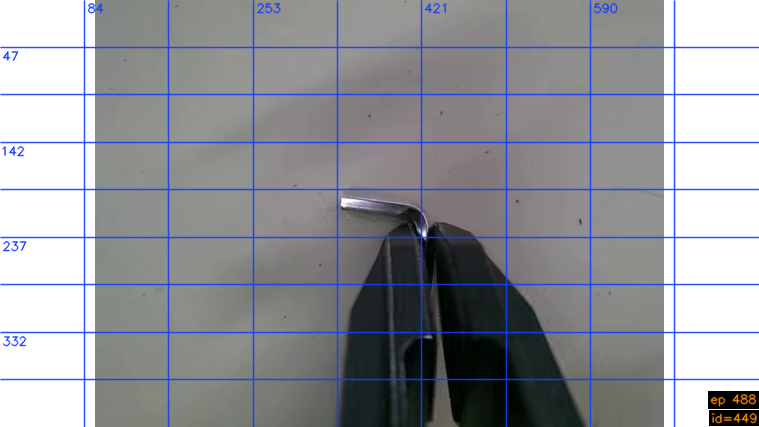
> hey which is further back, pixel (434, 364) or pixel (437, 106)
Pixel (437, 106)
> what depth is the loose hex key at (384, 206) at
4.2 inches
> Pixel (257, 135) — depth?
4.5 inches
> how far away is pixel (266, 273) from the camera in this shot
3.9 inches
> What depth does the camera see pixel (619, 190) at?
4.2 inches
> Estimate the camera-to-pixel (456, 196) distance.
4.2 inches
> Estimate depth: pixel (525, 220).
4.1 inches
